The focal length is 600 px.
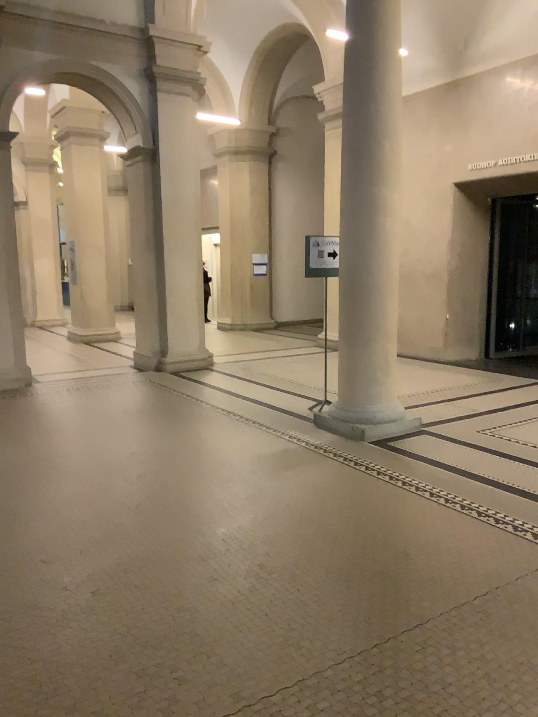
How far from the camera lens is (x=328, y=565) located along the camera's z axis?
9.83 ft

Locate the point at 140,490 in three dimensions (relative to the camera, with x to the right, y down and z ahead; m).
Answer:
(-0.86, 0.94, 4.00)

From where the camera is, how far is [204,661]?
7.56 feet

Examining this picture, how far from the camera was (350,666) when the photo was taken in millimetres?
2270

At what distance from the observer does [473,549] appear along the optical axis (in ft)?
10.4

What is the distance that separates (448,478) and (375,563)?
1380 millimetres

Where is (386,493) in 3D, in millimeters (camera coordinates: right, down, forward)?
(787, 943, 3945)

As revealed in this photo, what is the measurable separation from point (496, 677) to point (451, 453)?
259cm

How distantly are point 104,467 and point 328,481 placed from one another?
1.65 metres

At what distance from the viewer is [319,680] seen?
2195 mm

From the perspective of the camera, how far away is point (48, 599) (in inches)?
107

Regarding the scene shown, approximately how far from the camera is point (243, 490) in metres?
4.01

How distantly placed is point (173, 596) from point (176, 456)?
1.97 meters

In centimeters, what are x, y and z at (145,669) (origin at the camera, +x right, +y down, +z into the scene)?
(-46, 121, 226)

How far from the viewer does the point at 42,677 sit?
223 cm

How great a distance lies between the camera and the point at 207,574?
9.61ft
